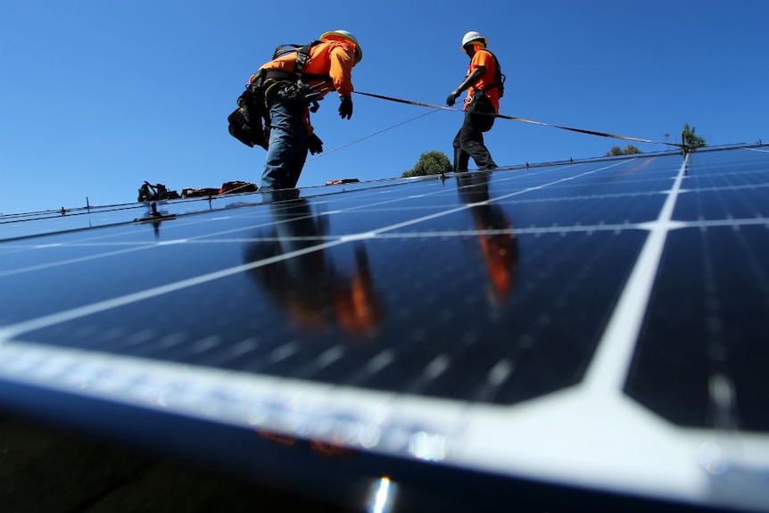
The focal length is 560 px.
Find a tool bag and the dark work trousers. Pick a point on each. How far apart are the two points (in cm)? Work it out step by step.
Tool bag: at (250, 118), depth ≈ 475.3 cm
Dark work trousers: at (285, 144), depth ≈ 447.0 cm
Difference across the image ≈ 44.3 cm
Depth difference = 475.3 - 447.0 = 28.3 cm
Total distance = √(difference across the image² + depth difference²) = √(44.3² + 28.3²) = 52.6 cm
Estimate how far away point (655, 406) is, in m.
1.004
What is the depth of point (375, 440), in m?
1.010
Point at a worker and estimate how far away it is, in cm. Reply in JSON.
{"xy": [298, 102], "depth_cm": 440.6}
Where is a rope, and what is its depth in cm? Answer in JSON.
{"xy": [524, 120], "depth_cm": 483.8}
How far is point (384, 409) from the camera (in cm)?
103.0
